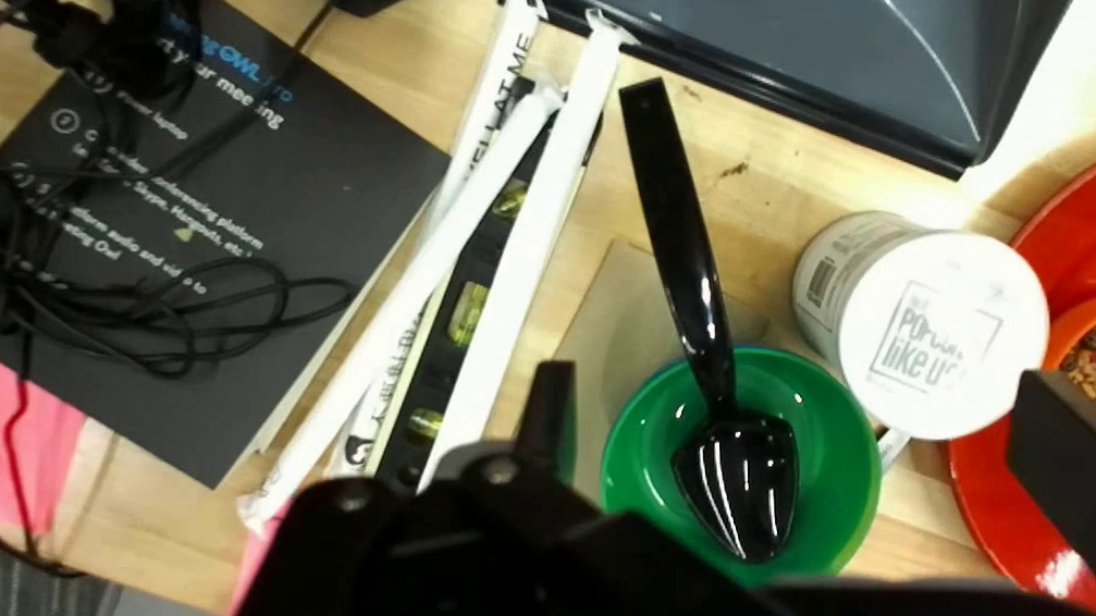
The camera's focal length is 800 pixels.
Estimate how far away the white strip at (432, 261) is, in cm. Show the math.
Actual size ≈ 24.1 cm
Edge pixels: (247, 524), (555, 89)
Size in the image = √((555 − 247)² + (524 − 89)²) = 533 px
Distance = focal length × actual size ÷ size in the image = 800 × 24.1 ÷ 533 = 36.2 cm
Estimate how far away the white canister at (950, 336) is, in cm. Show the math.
Actual size ≈ 10.1 cm
Edge pixels: (794, 299), (1042, 358)
Size in the image = √((1042 − 794)² + (358 − 299)²) = 255 px
Distance = focal length × actual size ÷ size in the image = 800 × 10.1 ÷ 255 = 31.7 cm
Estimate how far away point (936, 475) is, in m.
0.404
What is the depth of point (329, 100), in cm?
34.9
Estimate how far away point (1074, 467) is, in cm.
13.7
